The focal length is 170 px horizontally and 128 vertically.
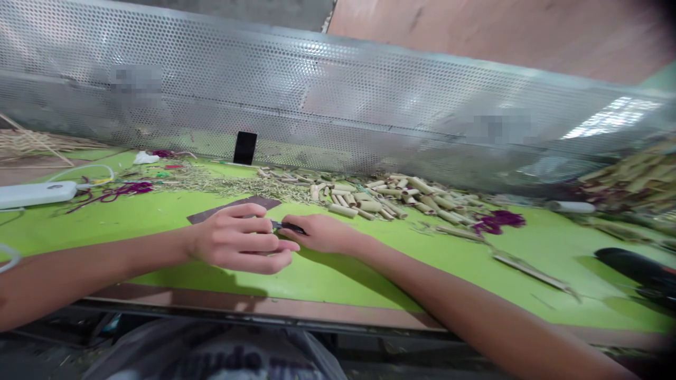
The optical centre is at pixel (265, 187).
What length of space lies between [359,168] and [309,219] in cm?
65.7

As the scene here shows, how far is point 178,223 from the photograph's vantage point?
321mm

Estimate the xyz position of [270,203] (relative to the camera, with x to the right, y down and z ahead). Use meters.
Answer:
(0.013, 0.056, 0.439)

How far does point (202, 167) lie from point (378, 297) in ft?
2.017

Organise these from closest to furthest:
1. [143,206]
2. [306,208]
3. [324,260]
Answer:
[324,260] < [143,206] < [306,208]

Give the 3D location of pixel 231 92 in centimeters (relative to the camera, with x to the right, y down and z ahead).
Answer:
(-49.8, -186.7, 248.7)

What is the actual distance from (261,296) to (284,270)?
2.20 inches

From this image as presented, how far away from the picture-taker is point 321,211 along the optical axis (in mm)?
443

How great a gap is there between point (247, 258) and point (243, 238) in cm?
2.2

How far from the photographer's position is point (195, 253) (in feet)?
0.632

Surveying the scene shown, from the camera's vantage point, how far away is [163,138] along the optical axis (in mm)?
888

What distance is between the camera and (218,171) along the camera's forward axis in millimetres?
595

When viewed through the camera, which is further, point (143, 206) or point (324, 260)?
point (143, 206)

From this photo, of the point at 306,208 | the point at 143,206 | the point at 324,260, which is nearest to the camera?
the point at 324,260

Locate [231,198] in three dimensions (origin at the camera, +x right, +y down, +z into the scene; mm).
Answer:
(-88, 39, 435)

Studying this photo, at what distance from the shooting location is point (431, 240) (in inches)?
15.37

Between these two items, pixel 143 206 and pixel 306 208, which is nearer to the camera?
pixel 143 206

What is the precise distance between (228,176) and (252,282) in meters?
0.404

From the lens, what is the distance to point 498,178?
41.51 inches

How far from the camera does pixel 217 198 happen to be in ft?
1.402

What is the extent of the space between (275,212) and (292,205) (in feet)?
0.220

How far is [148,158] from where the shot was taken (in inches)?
21.94
